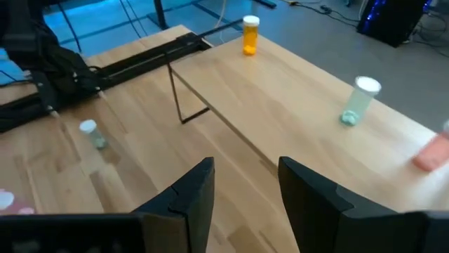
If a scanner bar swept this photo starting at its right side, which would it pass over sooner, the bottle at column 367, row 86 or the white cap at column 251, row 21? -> the bottle
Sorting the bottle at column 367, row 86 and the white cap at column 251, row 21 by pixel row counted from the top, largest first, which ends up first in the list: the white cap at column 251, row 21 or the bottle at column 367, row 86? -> the bottle
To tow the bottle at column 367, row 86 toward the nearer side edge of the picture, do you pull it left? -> no
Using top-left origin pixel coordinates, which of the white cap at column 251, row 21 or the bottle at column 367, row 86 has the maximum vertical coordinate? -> the bottle
